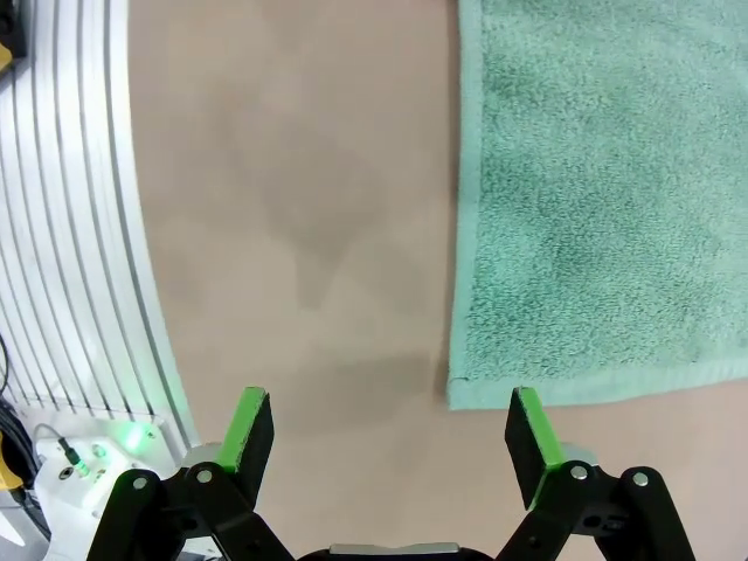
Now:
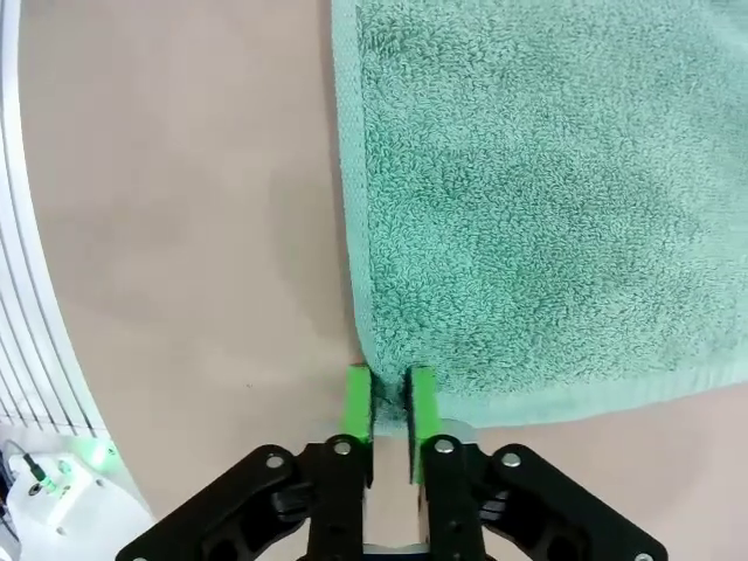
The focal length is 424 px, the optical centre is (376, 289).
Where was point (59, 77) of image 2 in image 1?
[184, 72]
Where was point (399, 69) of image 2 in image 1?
[511, 109]
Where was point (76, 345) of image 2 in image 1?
[177, 329]
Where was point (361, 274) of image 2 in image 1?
[466, 272]
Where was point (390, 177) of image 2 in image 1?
[498, 195]
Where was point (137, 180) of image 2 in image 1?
[270, 179]
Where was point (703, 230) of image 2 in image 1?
[723, 248]
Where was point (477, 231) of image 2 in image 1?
[559, 243]
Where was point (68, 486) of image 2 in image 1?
[103, 470]
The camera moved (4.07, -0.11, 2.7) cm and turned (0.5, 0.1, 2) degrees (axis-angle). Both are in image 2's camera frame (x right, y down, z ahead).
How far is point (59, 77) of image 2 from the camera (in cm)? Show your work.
Match in image 1: (184, 72)
Lens distortion: too large to triangulate
Estimated depth ~ 11.1 cm
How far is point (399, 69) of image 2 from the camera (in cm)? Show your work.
Match in image 1: (511, 109)
Lens distortion: too large to triangulate
Estimated depth ~ 11.6 cm
